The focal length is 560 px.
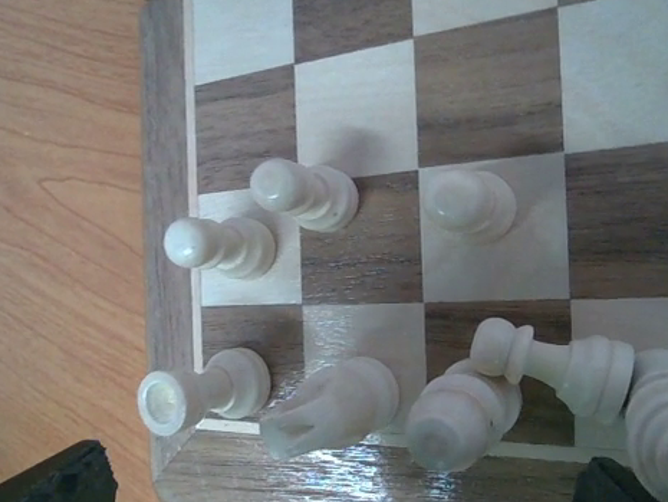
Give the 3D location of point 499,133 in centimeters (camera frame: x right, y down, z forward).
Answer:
(3.5, -2.5, 12.0)

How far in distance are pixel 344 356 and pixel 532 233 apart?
5.1cm

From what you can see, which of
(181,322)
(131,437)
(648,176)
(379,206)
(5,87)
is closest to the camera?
(648,176)

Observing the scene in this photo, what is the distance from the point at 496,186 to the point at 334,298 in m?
0.046

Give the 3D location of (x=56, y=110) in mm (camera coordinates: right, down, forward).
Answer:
(-105, -53, 216)

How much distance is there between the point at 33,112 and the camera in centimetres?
22.1

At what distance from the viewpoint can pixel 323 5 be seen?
139 millimetres

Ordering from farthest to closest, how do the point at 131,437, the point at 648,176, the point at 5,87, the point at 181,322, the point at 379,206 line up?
the point at 5,87
the point at 131,437
the point at 181,322
the point at 379,206
the point at 648,176

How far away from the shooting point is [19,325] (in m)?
0.219

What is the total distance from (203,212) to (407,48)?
66 millimetres

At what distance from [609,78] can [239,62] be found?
0.089m

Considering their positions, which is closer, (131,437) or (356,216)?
(356,216)

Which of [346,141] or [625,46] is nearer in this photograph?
[625,46]

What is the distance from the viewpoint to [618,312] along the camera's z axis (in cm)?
10.8

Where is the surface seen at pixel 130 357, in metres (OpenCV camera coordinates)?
(-0.071, 0.037, 0.194)

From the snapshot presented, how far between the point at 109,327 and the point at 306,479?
0.100 metres

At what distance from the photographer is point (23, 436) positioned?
0.215 meters

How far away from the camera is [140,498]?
0.618 ft

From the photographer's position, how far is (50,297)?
0.695 ft

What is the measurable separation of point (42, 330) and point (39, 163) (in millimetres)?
64

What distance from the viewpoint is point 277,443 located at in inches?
3.79

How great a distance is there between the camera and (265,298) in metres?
0.142

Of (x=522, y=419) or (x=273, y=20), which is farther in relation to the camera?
(x=273, y=20)
